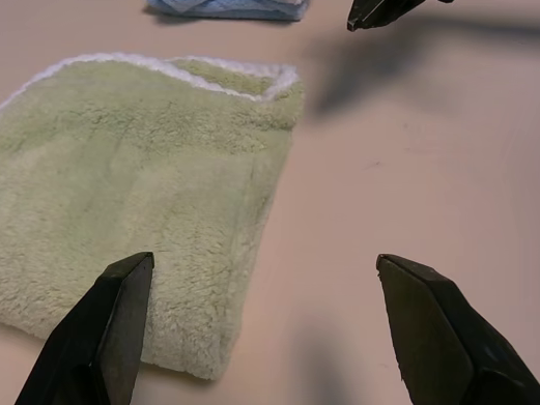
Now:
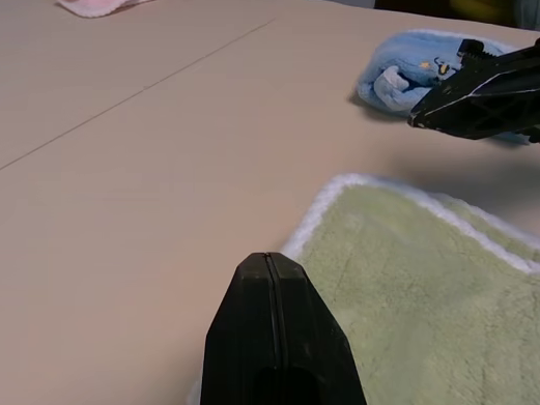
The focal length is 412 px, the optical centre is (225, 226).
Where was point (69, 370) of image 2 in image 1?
out of view
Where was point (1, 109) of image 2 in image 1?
out of view
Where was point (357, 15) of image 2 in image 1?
out of view
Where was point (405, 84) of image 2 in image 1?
out of view
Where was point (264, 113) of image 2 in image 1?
[59, 37]
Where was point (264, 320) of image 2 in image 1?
on the gripper
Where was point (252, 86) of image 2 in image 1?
[48, 15]
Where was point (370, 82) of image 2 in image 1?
out of view
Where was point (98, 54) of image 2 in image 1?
out of view
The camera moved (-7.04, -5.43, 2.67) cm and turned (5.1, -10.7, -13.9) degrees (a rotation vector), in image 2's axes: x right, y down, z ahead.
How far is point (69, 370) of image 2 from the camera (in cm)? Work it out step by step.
Same point in image 1: out of view, so can't triangulate
Depth by eye ~ 18.8 cm
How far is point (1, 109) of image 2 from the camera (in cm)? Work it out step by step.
Same point in image 1: out of view, so can't triangulate
Depth by eye ~ 37.8 cm
